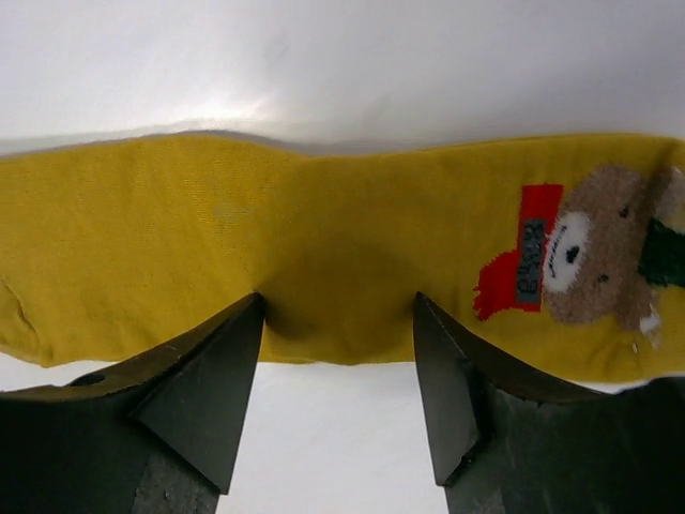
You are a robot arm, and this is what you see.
Relative to the camera, pixel (215, 93) sits at a depth of 13 cm.
Of the two, pixel (47, 322) and pixel (241, 110), the one nearest the camera is pixel (241, 110).
A straight line from pixel (257, 171) to pixel (215, 93) would be 3 cm long.
